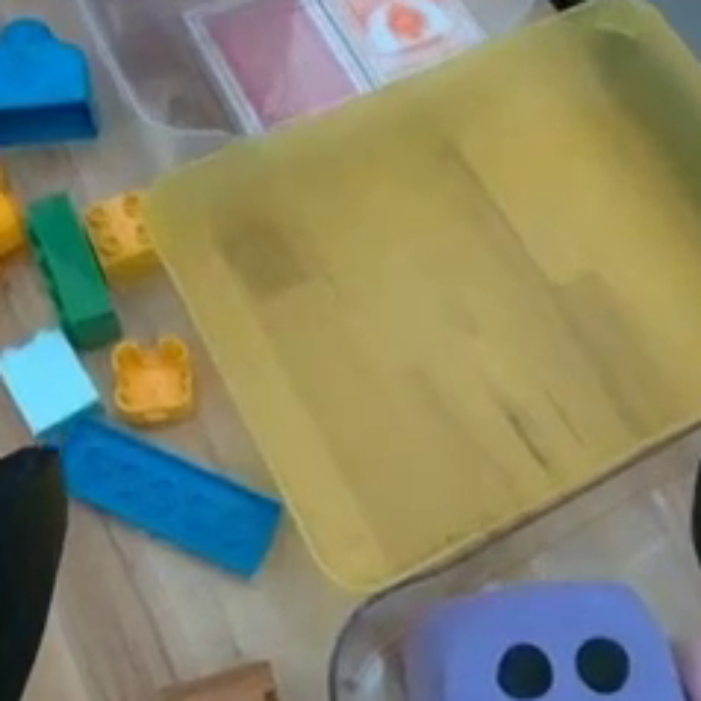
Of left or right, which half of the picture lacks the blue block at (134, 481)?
right

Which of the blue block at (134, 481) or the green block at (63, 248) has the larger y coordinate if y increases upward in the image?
the green block

